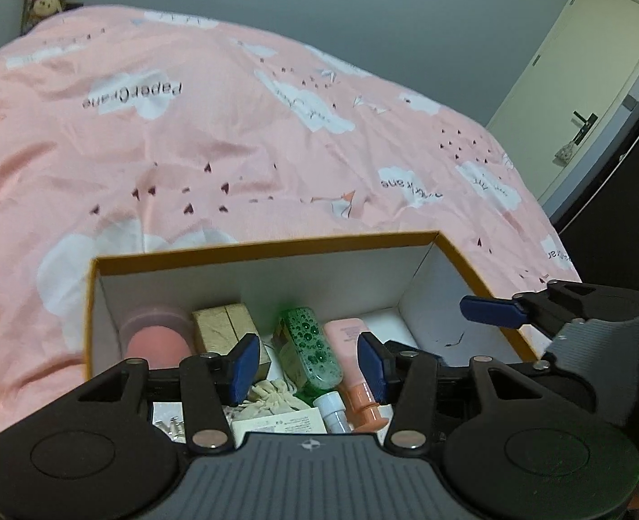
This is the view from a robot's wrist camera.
**Question:** Which one is closer to the lens, the spot at column 181, row 42 or the orange-rimmed cardboard box at column 264, row 248, in this image? Use a full sentence.
**Answer:** That would be the orange-rimmed cardboard box at column 264, row 248.

**Question:** What's the depth to the spot at column 412, row 225? Tell me briefly.
**Answer:** 51.9 centimeters or so.

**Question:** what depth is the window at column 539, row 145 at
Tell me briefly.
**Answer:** I can't spot any window.

**Question:** What depth does the camera see the tan rectangular carton at? Tell me briefly.
**Answer:** Around 23.8 centimeters.

**Question:** From where the camera is, is the spot at column 264, row 49 the more distant one compared to the spot at column 62, row 375? Answer yes or no.
**Answer:** Yes.

**Question:** Roughly how far is the spot at column 368, row 407 from the pink cloud-print bedspread at column 218, row 139 in the actual scene? Tell me briefly.
**Answer:** It's about 37.7 centimeters.

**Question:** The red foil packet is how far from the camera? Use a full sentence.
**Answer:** I can't answer that: there isn't a red foil packet in the photo.

